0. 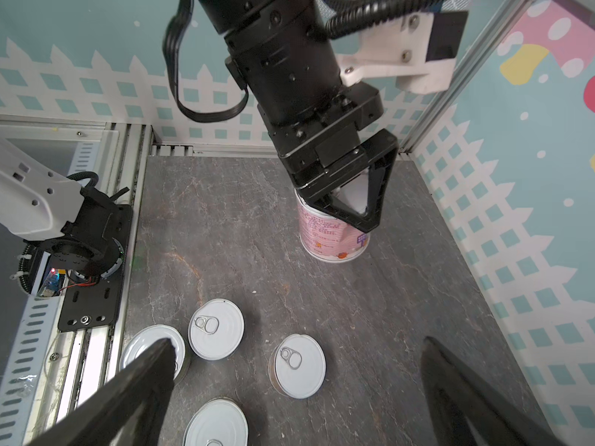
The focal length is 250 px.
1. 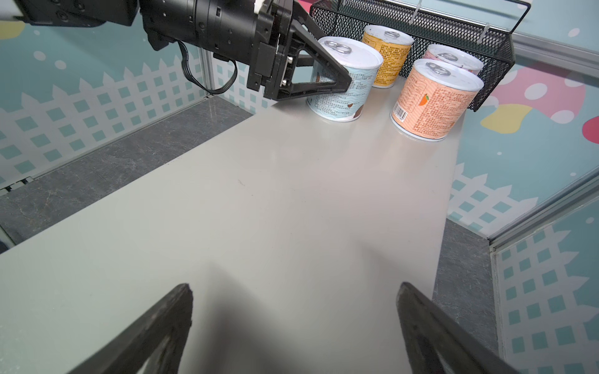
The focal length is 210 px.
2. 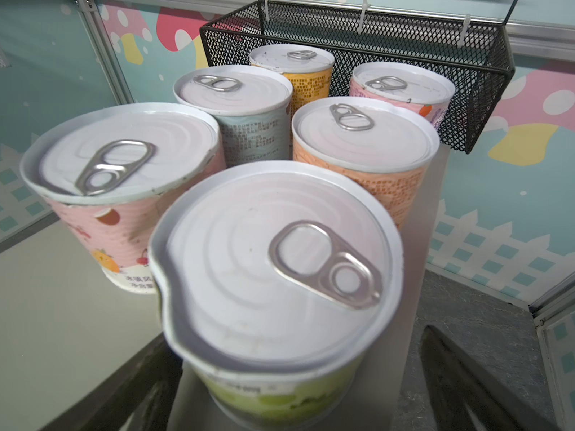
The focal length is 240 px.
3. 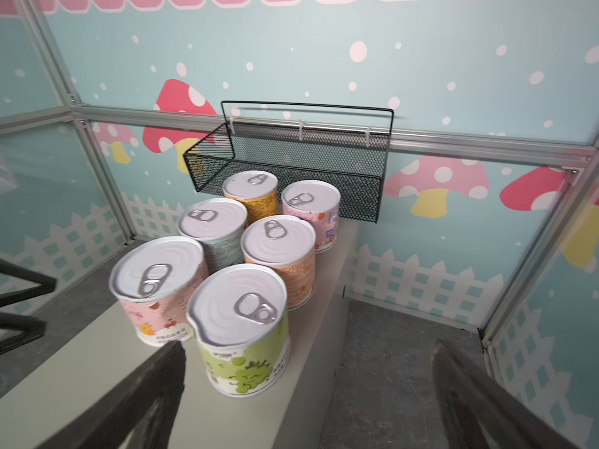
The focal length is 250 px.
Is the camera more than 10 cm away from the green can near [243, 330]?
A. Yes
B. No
A.
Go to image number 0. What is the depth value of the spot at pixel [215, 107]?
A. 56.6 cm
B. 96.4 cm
A.
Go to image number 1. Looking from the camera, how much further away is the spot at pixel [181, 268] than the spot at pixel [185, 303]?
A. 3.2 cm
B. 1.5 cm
A.
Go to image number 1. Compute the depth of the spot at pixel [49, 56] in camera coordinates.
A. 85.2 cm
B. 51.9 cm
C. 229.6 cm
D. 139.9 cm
B.
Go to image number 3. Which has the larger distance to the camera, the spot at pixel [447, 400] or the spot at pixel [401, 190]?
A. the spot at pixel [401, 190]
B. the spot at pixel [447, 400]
A.
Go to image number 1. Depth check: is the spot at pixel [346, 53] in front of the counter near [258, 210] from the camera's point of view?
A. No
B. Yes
A.
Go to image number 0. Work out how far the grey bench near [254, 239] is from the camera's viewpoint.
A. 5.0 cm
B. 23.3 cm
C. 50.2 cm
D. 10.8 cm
C.
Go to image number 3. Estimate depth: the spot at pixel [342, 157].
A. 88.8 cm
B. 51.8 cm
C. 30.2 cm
B.
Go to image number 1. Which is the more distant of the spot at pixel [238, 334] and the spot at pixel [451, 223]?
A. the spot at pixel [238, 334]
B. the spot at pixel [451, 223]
B.
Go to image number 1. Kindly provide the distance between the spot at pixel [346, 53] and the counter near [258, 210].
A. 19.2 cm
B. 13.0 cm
A.
